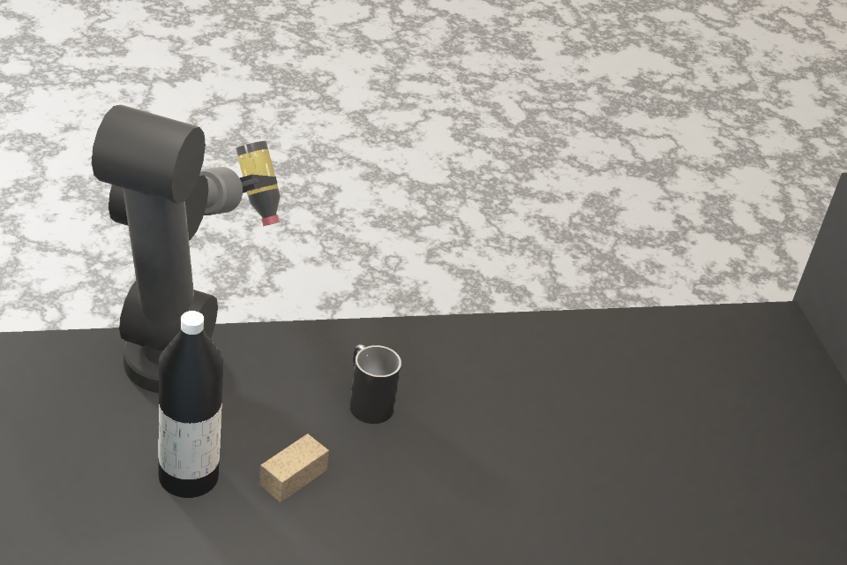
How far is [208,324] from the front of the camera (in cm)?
216.7

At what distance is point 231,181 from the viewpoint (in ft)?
7.438

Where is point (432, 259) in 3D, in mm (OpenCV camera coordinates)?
(26, -64, 3890)

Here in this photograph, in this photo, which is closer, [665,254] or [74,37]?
[665,254]

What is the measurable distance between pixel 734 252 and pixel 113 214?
2429 millimetres

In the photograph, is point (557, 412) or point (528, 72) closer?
point (557, 412)

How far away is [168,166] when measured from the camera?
71.74 inches

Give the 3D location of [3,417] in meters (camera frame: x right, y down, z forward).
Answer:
(-0.637, 0.204, 2.089)

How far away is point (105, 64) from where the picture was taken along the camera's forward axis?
445.9 cm

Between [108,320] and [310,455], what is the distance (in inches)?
63.89

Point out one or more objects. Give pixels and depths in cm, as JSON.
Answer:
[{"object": "bottle", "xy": [261, 166], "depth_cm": 240.6}, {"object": "box", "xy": [294, 467], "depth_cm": 202.4}]

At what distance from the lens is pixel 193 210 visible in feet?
6.969

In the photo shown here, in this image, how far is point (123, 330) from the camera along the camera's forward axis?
2.125 meters

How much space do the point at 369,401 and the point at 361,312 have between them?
1540mm

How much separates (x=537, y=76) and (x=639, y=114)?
1.241 ft

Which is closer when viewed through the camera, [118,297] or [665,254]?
[118,297]

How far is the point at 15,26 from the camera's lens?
4.573 metres

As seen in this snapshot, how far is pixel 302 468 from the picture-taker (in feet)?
6.644
